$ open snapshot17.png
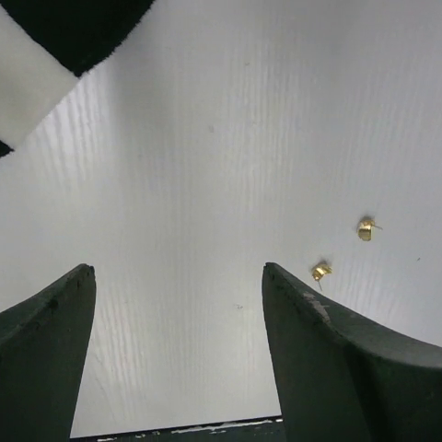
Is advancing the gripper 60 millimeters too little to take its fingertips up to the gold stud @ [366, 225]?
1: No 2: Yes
2
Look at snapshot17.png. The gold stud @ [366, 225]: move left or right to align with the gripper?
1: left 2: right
1
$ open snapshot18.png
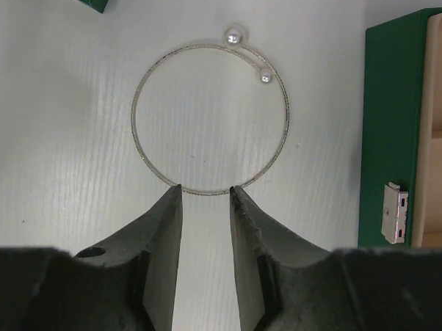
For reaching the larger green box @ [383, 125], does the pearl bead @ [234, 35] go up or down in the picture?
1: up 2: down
2
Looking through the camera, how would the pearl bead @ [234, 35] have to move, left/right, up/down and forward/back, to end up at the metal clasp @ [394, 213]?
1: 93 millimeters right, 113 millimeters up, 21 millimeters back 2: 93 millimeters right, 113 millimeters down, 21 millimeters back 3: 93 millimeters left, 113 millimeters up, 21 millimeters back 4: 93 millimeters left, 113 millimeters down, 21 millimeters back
2
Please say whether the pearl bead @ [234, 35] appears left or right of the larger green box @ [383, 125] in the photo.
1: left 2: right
1
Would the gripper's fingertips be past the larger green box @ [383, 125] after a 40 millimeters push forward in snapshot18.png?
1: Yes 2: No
2
